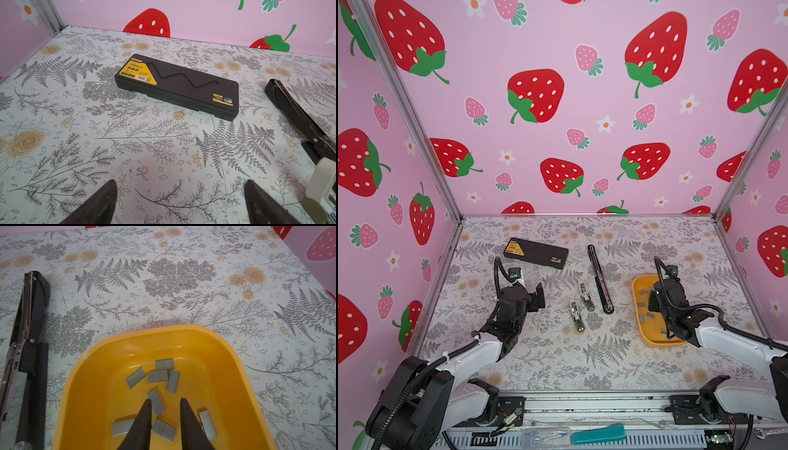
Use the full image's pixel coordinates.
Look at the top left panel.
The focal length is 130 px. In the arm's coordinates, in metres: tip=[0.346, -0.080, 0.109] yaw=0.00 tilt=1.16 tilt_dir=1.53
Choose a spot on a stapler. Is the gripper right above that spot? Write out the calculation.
Stapler: pixel (294, 110)
Spot straight below the gripper: (172, 206)
Gap right in the image ≈ 0.229 m
Gap up in the image ≈ 0.141 m
Image right, in the arm's axes = (cos(yaw), sin(yaw)) = (cos(0.00), sin(0.00)) = (1.000, 0.000)
Image up, in the arm's axes = (-sin(yaw), cos(yaw)) = (0.000, 1.000)
Move = gap right × image right + gap up × image up = 0.229 × (1.000, 0.000) + 0.141 × (0.000, 1.000) = (0.229, 0.141) m
Target = tip + move = (0.346, -0.080) + (0.229, 0.141) = (0.575, 0.061) m
Distance to move = √(0.229² + 0.141²) = 0.269 m
Lined up (within 0.02 m)? 0.269 ≥ 0.02, so no
